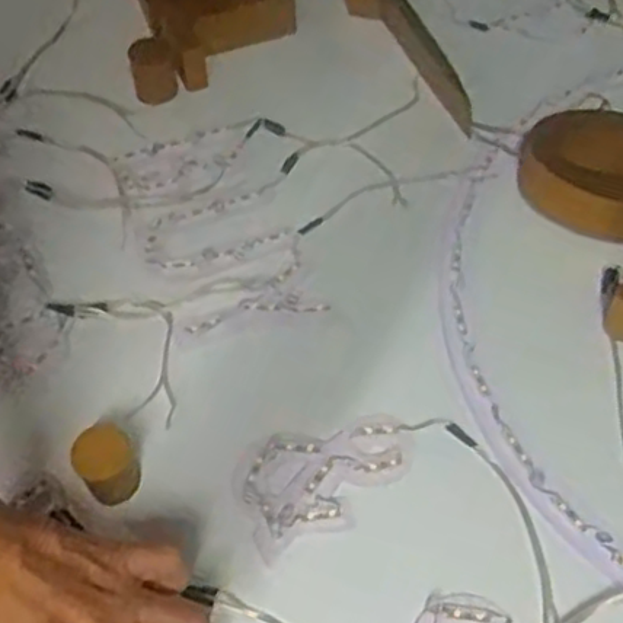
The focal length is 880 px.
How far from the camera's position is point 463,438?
54.2 centimetres

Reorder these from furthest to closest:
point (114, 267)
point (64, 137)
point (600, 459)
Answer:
point (64, 137)
point (114, 267)
point (600, 459)

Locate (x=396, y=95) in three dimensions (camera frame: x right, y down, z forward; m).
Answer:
(0.069, -0.176, 0.706)

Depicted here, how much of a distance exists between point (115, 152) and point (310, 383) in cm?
24.6

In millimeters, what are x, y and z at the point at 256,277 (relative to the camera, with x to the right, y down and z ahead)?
(-37, -24, 608)

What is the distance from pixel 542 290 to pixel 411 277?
0.094 meters

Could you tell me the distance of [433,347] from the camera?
1.890 ft

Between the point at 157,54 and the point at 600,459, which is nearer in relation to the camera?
the point at 600,459

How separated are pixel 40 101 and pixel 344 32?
0.854 ft

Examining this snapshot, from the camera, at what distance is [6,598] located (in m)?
0.383

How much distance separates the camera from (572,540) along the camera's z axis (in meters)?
0.507

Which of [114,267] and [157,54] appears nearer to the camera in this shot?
[114,267]

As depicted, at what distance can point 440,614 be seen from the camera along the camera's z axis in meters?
0.484

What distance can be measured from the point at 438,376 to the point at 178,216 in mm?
224

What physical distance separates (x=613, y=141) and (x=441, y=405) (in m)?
0.233

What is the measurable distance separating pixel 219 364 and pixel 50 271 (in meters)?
0.139

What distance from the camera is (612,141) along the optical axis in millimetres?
614

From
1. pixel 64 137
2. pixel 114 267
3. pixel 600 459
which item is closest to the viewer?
pixel 600 459

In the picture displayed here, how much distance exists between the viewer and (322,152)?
676mm

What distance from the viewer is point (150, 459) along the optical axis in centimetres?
53.5

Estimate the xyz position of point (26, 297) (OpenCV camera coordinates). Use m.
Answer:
(-0.191, -0.010, 0.600)

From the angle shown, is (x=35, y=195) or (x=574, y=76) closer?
(x=35, y=195)

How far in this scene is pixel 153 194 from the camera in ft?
2.127
